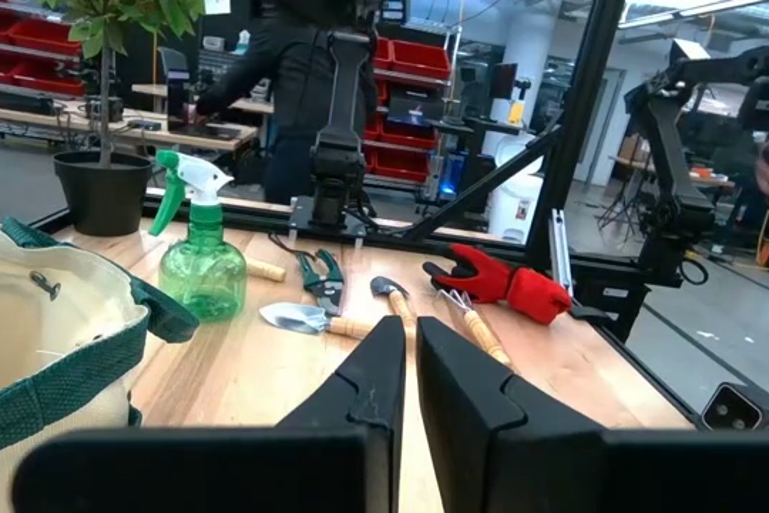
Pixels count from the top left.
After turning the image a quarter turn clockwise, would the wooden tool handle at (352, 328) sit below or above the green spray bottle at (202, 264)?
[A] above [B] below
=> [B]
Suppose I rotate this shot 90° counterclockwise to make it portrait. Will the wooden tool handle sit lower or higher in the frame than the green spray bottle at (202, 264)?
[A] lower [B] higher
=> [B]
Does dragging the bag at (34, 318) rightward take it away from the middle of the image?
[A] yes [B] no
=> [B]
